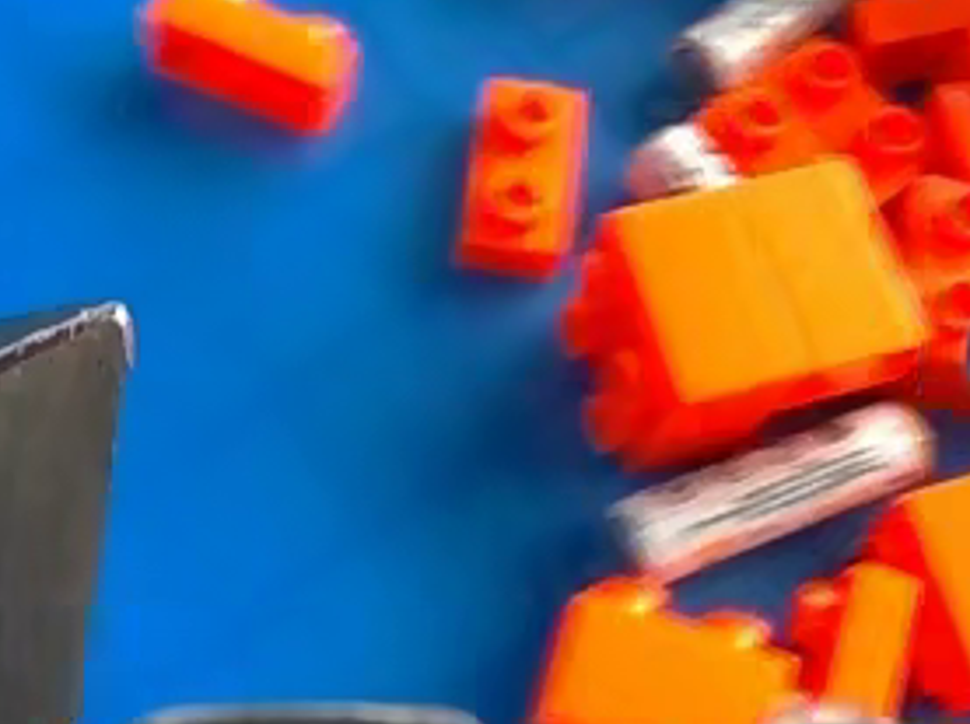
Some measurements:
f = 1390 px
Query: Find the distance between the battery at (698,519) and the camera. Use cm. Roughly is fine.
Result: 18 centimeters.
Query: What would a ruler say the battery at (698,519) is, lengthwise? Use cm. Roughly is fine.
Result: 5 centimeters.
